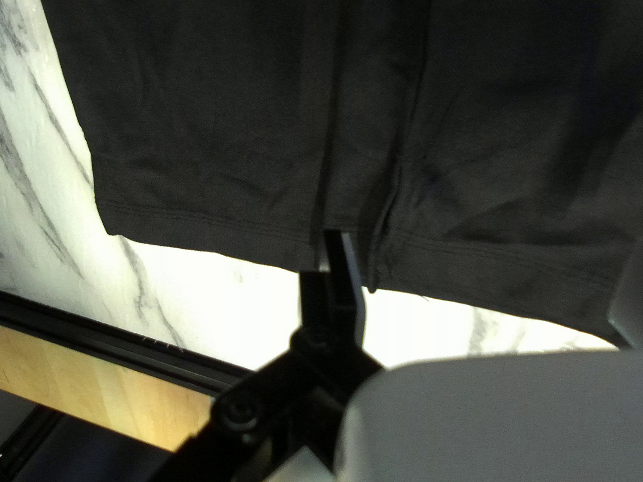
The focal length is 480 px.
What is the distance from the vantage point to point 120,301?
29.7 centimetres

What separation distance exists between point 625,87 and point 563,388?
0.13 meters

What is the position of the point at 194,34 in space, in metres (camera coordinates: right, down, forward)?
(-0.049, -0.079, 0.183)

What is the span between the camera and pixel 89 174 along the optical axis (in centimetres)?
24.2

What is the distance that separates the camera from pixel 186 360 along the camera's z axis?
0.31m

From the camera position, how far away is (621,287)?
15.3cm

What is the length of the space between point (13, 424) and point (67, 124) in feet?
1.85

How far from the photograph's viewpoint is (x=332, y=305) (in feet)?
0.36

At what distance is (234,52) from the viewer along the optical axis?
7.24 inches

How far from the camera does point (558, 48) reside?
0.16 m

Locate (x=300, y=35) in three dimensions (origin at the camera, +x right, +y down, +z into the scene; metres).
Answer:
(-0.008, -0.074, 0.174)

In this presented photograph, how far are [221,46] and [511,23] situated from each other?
10.1 centimetres

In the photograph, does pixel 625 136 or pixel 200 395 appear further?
pixel 200 395

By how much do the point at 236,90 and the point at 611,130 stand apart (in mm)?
134

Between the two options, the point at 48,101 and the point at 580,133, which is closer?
the point at 580,133

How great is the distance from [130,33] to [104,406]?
33.1cm

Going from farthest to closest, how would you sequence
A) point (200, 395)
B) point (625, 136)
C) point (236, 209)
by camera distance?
point (200, 395) > point (236, 209) > point (625, 136)

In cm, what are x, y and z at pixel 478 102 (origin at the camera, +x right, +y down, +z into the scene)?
(5.4, -4.8, 17.4)

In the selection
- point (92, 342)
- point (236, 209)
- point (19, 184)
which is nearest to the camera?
point (236, 209)

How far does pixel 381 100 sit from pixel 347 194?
4.3 cm

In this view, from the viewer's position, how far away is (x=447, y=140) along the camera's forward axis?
18.4 cm

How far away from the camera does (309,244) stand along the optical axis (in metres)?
0.23

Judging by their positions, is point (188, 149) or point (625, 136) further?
point (188, 149)
